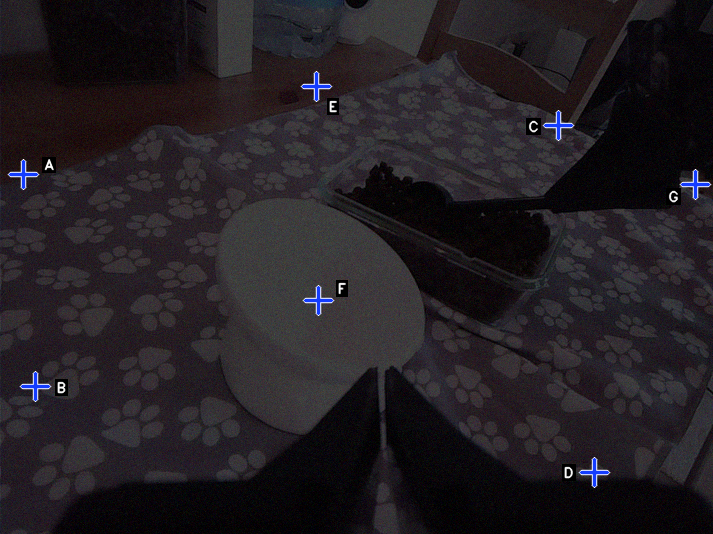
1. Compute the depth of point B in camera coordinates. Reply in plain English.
I'd estimate 0.286 meters.
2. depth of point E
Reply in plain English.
It's roughly 0.679 meters from the lens.
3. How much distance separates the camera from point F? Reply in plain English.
0.322 meters from the camera.
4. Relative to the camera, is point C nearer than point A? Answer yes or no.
no
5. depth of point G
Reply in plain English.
Around 0.661 meters.
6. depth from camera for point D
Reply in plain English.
The depth is 0.308 meters.
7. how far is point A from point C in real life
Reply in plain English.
0.632 meters or so.
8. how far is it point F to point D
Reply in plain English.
About 0.199 meters apart.
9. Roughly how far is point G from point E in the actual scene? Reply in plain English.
Close to 0.515 meters.
